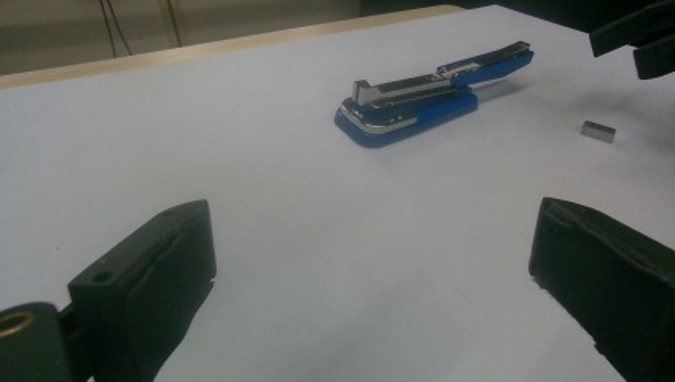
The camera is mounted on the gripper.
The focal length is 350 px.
Q: Please compare the spot at (209, 118) and the spot at (311, 185) and say which is nearer to the camera.
A: spot at (311, 185)
Q: Range to the spot at (492, 179), in inches? Round it.
A: 10
Q: Checking: how far is the spot at (370, 266) from my camera right now, in inches? Round it.
A: 7
